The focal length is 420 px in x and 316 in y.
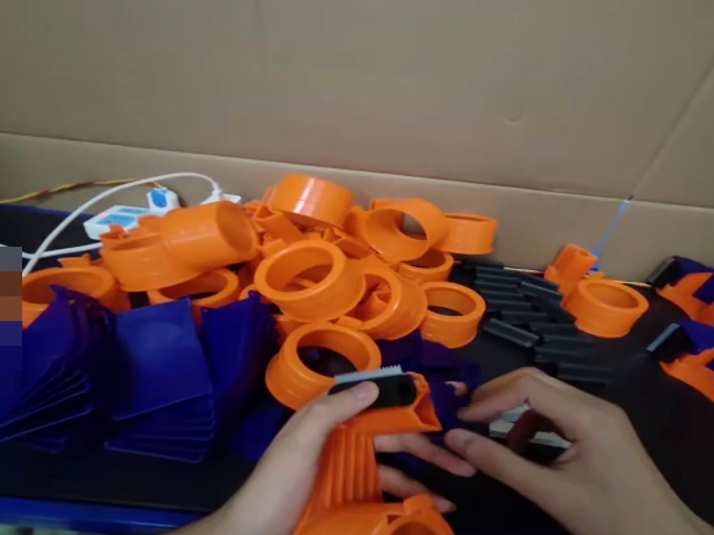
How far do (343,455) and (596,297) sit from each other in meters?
0.332

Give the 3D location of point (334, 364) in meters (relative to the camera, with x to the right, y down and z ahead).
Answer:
(-0.017, 0.109, 0.359)

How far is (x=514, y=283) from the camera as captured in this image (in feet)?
1.545

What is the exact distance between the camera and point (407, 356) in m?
0.357

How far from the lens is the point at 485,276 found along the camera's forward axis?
0.476 meters

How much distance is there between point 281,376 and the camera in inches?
12.14

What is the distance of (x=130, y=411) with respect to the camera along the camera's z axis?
0.952ft

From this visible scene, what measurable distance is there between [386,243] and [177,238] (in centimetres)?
19.9

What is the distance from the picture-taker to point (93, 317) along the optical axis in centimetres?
33.3

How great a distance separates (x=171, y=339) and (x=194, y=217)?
5.11 inches

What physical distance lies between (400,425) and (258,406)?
0.133 meters

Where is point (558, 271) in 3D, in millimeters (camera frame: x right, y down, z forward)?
(254, 5, 500)

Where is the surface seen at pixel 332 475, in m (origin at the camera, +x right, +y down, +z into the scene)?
(-0.012, 0.149, 0.232)

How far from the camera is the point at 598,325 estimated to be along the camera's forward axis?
0.414 meters

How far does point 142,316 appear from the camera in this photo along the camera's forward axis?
35.8 centimetres

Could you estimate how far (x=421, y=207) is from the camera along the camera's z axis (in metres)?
0.426

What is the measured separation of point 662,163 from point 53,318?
0.592 m
